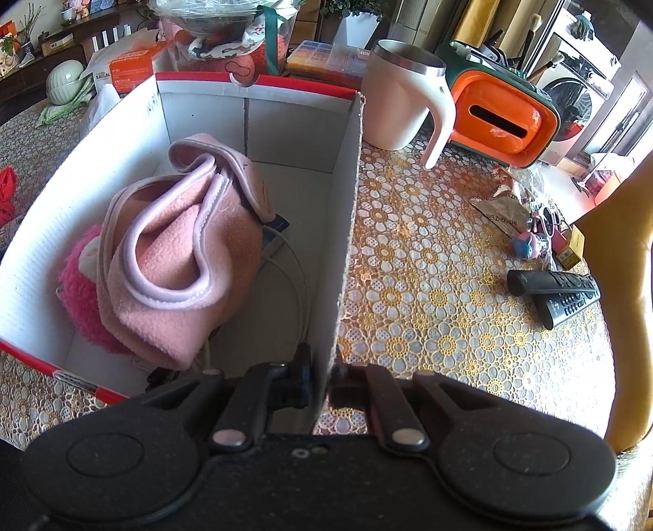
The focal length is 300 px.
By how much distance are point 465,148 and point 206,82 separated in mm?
355

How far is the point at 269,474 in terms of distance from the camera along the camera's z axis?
0.154 ft

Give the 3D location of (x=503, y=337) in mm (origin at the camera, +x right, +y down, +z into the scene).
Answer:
(183, 58, 262)

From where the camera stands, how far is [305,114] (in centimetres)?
25.3

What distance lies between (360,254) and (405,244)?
5.0 centimetres

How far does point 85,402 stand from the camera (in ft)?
0.569

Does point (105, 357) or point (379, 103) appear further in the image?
point (379, 103)

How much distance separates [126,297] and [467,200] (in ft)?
1.222

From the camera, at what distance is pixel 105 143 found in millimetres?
188

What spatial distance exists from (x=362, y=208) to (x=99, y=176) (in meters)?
0.256

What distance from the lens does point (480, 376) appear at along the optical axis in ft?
0.787

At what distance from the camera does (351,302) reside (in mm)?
257

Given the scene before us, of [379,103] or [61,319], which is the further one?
[379,103]

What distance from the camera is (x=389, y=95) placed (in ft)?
0.935

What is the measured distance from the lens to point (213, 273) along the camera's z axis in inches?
5.89

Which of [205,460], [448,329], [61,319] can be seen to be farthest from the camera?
[448,329]

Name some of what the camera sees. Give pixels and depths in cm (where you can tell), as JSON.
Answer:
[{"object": "red-edged cardboard box", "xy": [245, 106], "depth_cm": 25.0}, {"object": "pink fleece cloth", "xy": [184, 253], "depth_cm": 14.0}, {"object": "white cable", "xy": [297, 293]}, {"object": "orange case", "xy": [502, 119], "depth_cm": 32.3}, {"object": "bright pink plush toy", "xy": [82, 294], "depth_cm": 13.7}, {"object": "cream mug", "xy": [404, 98], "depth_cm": 28.1}]

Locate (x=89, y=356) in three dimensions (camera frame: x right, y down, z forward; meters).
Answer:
(-0.189, 0.063, 0.189)
